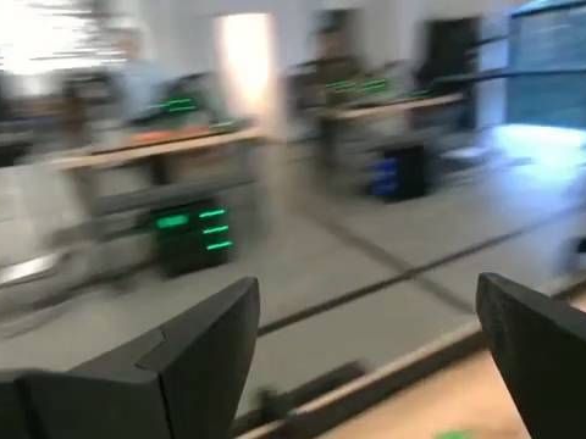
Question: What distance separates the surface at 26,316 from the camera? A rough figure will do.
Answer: 2.6 m

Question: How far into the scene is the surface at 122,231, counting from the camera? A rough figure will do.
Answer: 2.8 m

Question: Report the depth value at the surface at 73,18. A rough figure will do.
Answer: 3.2 m

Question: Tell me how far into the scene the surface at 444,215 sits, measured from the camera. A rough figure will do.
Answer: 3.2 m

